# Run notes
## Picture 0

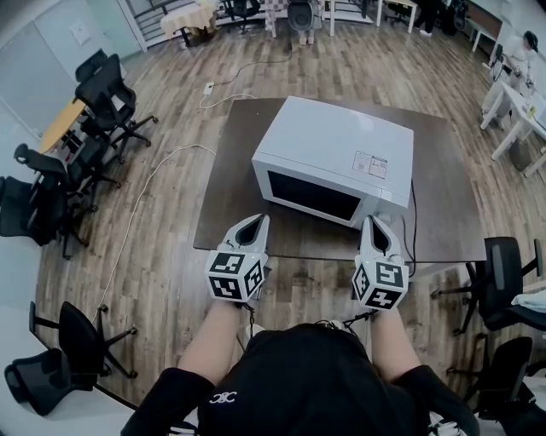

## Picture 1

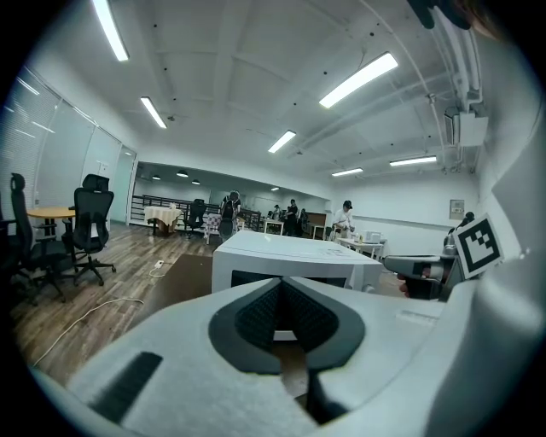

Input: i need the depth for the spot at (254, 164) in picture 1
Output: 4.62 m.
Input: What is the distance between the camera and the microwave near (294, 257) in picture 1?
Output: 0.29 m.
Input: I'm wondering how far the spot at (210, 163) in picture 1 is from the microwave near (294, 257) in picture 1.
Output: 4.72 m.
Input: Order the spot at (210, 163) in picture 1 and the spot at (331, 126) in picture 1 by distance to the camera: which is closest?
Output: The spot at (331, 126) in picture 1.
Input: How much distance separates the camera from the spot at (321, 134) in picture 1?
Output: 3.18 m.
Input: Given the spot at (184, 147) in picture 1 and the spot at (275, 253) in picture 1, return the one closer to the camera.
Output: The spot at (275, 253) in picture 1.
